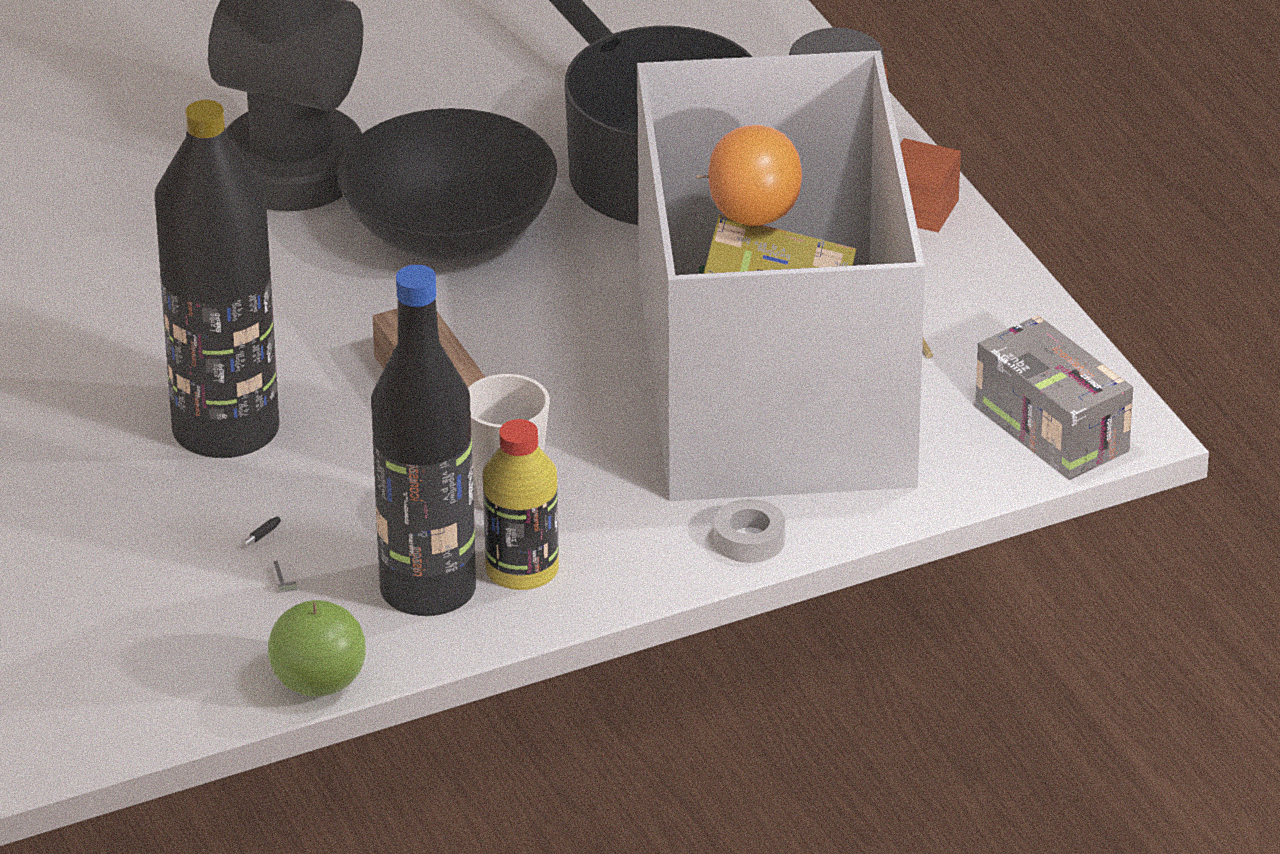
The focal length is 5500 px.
### From where this photo was taken, how far away is the plug located at 262,531?
[A] 2.37 meters
[B] 4.36 meters
B

### depth from camera for the hex key located at 281,579
[A] 7.52 meters
[B] 4.32 meters
B

### Depth estimate for the bottle located at 423,463, please.
[A] 12.05 meters
[B] 4.19 meters
[C] 7.11 meters
B

### Of the two, the spot at pixel 430,493 and the spot at pixel 922,570, which one is farther back?
[A] the spot at pixel 430,493
[B] the spot at pixel 922,570
B

### How far is it from the bottle located at 423,463 over to the hex key located at 281,579?
[A] 0.19 meters
[B] 0.42 meters
[C] 0.90 meters
A

### distance from camera to the spot at pixel 414,213?
[A] 8.62 meters
[B] 4.71 meters
[C] 15.78 meters
B

### Depth estimate for the spot at pixel 243,53, please.
[A] 4.64 meters
[B] 9.06 meters
A

### How much distance separates the camera from the spot at pixel 267,354?
[A] 4.41 meters
[B] 2.15 meters
A

